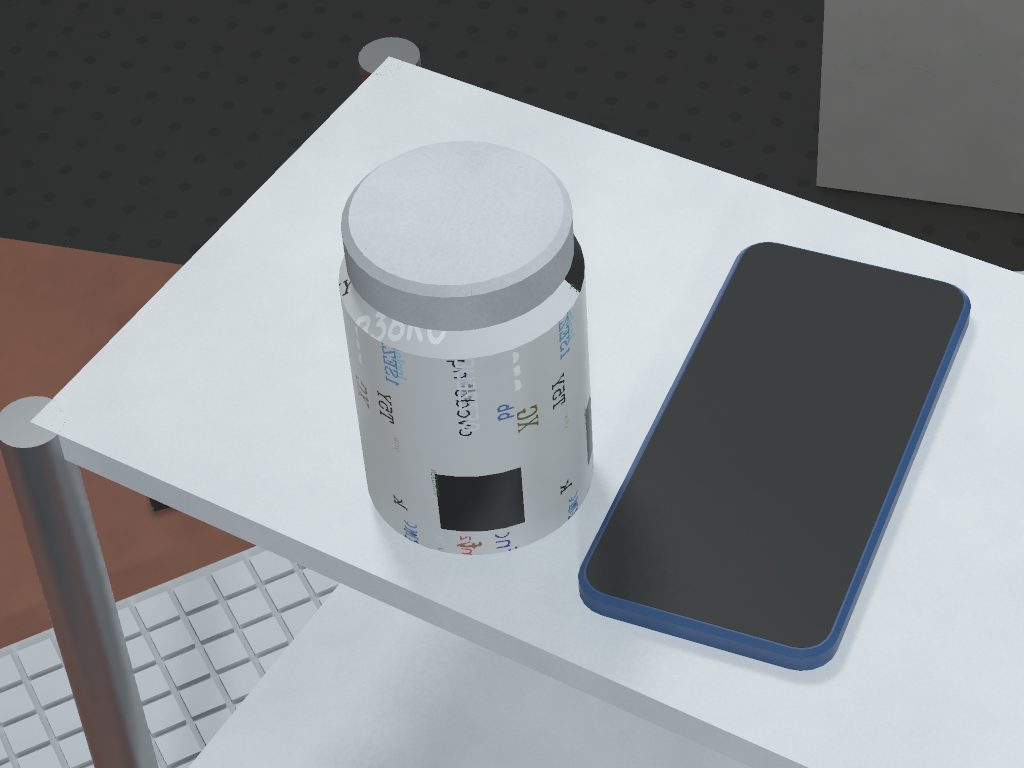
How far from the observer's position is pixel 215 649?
1124mm

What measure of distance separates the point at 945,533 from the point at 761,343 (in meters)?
0.078

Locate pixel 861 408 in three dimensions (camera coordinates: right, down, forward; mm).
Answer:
(94, 7, 668)

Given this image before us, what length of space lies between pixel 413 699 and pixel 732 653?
25.9 centimetres

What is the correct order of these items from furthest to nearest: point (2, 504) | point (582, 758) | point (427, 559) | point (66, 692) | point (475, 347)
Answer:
point (2, 504) → point (66, 692) → point (582, 758) → point (427, 559) → point (475, 347)

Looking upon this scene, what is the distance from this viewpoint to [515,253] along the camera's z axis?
58.6 cm

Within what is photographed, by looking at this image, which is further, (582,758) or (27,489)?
(582,758)

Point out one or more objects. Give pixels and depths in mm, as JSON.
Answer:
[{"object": "jar", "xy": [468, 346], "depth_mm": 591}]

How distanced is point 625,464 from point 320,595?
49.7 cm

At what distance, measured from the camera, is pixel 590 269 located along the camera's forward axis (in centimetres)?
72.4

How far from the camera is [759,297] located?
27.57 inches

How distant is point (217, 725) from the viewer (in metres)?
1.094

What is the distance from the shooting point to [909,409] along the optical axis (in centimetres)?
66.7

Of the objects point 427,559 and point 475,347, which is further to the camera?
point 427,559

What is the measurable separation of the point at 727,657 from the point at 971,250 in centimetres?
192.0

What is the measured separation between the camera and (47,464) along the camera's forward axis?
2.272 feet

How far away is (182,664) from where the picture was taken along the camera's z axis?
3.672ft

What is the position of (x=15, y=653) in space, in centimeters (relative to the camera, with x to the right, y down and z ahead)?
(-22.5, 12.2, 113.3)
